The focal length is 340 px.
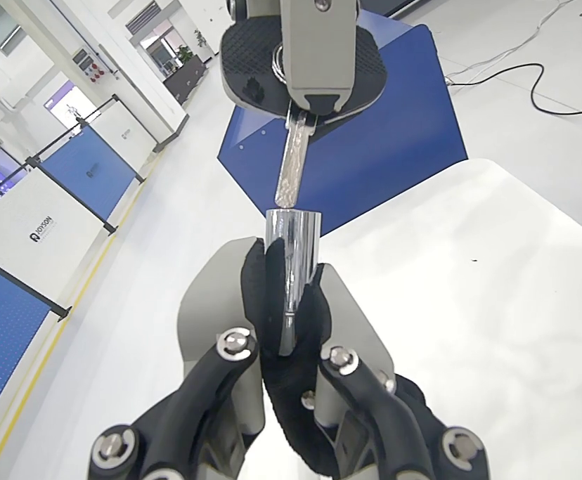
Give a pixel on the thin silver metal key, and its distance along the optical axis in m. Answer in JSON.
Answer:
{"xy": [294, 169], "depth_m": 0.118}

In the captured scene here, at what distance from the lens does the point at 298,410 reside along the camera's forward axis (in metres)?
0.103

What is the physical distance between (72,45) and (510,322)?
6.332 metres

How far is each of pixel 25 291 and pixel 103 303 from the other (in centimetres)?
80.4

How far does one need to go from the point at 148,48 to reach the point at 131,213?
12.880 feet

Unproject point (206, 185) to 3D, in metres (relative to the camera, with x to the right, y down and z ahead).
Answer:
(-0.837, -0.531, 3.395)

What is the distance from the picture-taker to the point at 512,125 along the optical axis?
1.552 meters

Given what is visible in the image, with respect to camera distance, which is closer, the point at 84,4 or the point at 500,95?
the point at 500,95

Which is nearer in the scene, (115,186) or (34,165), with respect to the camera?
(34,165)

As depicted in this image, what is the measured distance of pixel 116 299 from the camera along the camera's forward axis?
269.6 centimetres

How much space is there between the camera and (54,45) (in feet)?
15.467

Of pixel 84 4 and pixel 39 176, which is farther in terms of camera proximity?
pixel 84 4

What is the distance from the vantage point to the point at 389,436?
0.065 meters

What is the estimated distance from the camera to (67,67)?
492.9 centimetres

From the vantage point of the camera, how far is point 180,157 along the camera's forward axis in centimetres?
501.6

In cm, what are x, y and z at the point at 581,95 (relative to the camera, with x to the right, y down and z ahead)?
(124.9, -62.4, 142.9)

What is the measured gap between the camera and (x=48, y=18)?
15.031ft

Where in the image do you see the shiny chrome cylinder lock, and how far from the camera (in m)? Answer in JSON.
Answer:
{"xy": [290, 246], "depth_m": 0.111}

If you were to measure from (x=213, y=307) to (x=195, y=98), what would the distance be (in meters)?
8.087
